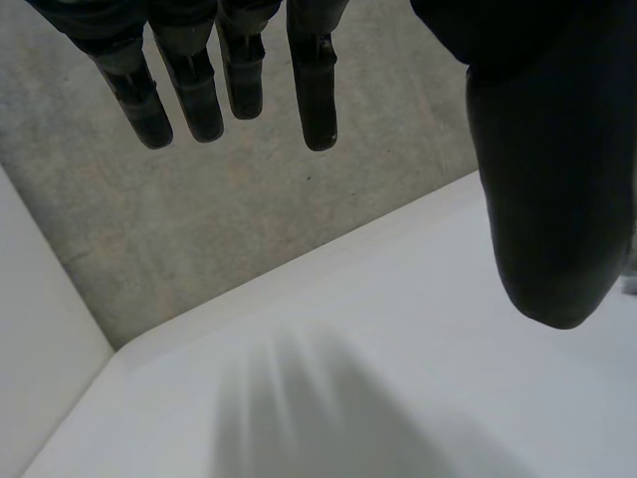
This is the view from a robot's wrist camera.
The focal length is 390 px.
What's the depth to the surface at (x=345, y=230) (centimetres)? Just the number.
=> 60.1
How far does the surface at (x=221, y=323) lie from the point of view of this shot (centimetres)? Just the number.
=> 46.0
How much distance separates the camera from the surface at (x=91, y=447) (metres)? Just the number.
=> 0.307
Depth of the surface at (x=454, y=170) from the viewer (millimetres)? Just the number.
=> 623
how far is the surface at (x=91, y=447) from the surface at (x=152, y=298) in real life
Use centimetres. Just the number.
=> 27.2
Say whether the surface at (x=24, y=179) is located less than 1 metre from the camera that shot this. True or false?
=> True
